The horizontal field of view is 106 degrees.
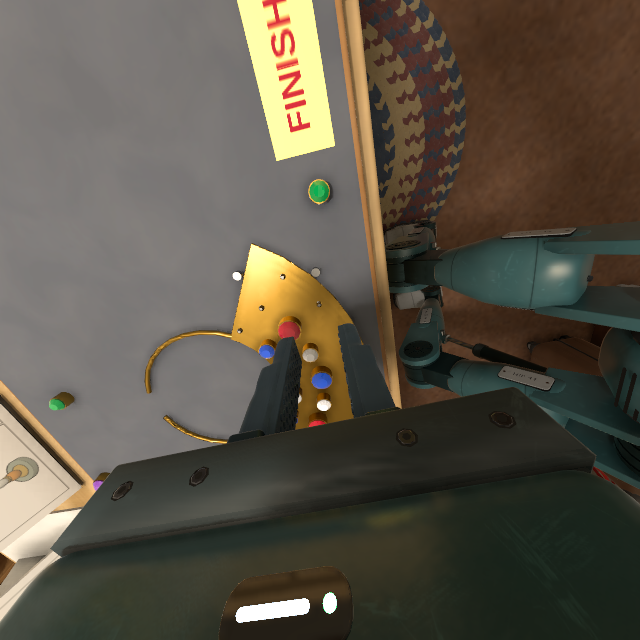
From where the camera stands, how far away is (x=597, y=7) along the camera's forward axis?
2.325ft

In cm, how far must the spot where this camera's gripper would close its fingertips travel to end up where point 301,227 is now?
7.8

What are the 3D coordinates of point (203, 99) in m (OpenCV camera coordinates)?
(-0.065, -0.122, 0.133)

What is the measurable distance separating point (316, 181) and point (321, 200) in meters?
0.01

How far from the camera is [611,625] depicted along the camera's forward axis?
0.03 m

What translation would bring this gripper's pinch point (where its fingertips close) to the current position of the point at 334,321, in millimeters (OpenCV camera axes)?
(12, -14, 33)

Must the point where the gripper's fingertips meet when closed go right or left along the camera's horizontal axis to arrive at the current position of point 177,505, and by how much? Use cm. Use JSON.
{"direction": "left", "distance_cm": 3.1}

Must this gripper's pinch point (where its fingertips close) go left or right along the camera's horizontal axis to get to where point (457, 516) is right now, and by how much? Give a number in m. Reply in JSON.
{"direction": "right", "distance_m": 0.023}

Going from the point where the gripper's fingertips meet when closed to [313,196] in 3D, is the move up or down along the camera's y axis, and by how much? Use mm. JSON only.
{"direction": "up", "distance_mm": 89}

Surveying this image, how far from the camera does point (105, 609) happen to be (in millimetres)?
39

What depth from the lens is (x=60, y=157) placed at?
143 millimetres

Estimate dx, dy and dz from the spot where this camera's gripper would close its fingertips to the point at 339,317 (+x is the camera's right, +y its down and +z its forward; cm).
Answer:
(1.5, -1.7, 3.2)

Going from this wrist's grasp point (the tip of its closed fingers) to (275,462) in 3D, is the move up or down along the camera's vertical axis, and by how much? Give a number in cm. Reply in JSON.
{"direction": "down", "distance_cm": 1.8}

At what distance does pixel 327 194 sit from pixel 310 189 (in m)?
0.01

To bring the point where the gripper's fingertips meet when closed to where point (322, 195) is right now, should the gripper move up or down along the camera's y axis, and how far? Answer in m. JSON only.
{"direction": "up", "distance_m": 0.089}

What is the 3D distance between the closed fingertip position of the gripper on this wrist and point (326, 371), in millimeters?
51

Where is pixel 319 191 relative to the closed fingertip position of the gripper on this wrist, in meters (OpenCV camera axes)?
(0.000, -0.091, -0.010)

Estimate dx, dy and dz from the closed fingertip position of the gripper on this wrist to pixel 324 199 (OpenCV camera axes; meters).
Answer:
(0.003, -0.088, -0.007)

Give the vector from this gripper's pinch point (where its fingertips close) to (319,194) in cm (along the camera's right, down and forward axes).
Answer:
(0.0, -9.0, -1.0)

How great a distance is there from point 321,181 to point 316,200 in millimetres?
11
